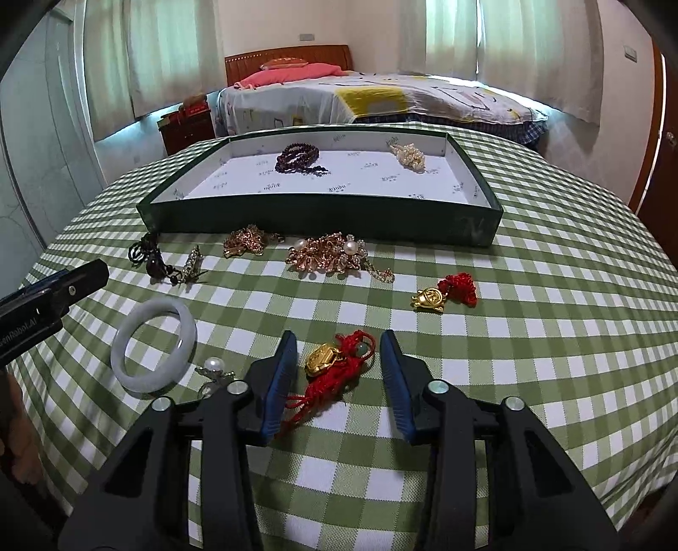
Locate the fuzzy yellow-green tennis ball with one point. I don't see the fuzzy yellow-green tennis ball anywhere in the frame.
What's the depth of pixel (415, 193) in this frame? Depth: 0.238 m.
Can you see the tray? Yes
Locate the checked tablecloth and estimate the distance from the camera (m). (529, 339), 0.120 m
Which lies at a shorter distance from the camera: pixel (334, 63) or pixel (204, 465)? The closer one is pixel (204, 465).
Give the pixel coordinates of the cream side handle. This photo doesn't show any cream side handle.
